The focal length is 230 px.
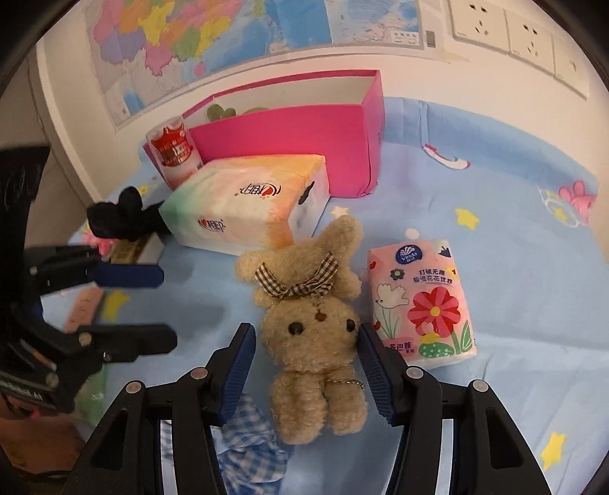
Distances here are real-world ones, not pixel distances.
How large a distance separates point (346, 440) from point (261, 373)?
0.204 ft

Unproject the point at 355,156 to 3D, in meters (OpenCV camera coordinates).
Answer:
(0.040, -0.091, 0.174)

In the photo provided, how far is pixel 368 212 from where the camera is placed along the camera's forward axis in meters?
0.198

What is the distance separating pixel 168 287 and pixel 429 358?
20.4 cm

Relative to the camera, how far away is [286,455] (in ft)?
0.304

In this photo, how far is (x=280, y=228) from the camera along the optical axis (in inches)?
5.54

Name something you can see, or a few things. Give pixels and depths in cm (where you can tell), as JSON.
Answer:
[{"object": "blue cartoon-print bedsheet", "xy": [514, 266]}, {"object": "red-labelled wrapper", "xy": [173, 152], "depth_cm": 17.7}]

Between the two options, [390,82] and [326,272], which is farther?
[390,82]

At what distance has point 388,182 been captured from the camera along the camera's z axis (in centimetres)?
22.2

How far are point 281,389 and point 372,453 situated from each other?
2.37 inches

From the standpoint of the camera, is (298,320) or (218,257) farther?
(218,257)

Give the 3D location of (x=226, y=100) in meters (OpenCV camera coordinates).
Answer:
(-0.137, -0.288, 0.311)

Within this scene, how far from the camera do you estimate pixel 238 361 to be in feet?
0.274

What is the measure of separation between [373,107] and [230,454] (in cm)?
27.1

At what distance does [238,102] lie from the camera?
0.311 m

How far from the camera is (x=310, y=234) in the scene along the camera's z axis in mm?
185

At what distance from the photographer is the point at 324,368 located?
0.328 feet
